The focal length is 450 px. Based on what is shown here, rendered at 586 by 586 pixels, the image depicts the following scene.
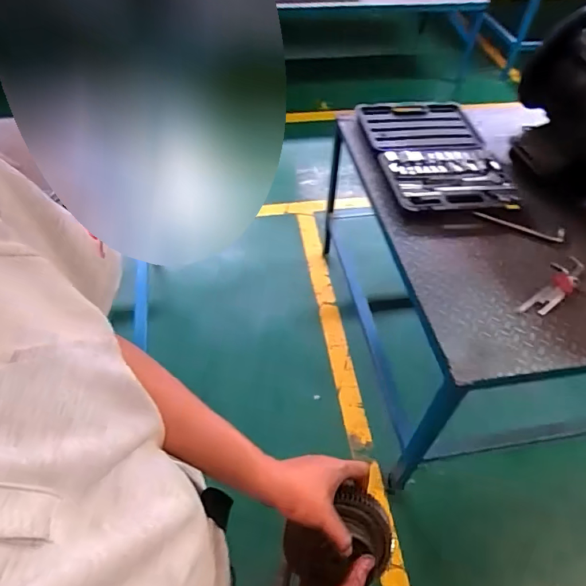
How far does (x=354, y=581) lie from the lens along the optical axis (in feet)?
1.492

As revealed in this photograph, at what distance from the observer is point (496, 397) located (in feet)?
5.024

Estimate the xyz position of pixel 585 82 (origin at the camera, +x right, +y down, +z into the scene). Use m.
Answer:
(0.772, -0.557, 1.198)

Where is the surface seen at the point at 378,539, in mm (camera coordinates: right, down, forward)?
(95, 275, 507)

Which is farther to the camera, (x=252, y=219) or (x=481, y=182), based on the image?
(x=252, y=219)

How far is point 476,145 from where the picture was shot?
1417 millimetres

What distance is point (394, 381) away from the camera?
1.547 m

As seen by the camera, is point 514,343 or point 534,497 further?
point 534,497

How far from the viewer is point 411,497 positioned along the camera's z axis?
1404 millimetres

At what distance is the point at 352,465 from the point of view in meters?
0.516

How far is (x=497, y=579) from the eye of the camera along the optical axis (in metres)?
1.251

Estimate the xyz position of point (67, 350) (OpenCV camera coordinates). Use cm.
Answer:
(-14.6, 3.7, 29.5)

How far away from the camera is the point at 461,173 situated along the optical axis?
1.303 meters

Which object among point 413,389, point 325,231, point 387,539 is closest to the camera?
point 387,539

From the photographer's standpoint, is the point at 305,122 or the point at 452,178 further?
the point at 305,122

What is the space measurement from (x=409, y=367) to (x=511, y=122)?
920 millimetres

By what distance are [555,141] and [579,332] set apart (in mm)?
630

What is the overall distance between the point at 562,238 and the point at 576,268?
9.6cm

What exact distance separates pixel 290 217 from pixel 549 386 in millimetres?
1265

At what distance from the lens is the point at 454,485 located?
1.390m

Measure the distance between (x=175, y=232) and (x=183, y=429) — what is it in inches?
67.25

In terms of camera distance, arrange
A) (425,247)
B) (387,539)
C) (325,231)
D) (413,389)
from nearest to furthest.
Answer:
(387,539) → (425,247) → (413,389) → (325,231)

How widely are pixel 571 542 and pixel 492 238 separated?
2.922 ft
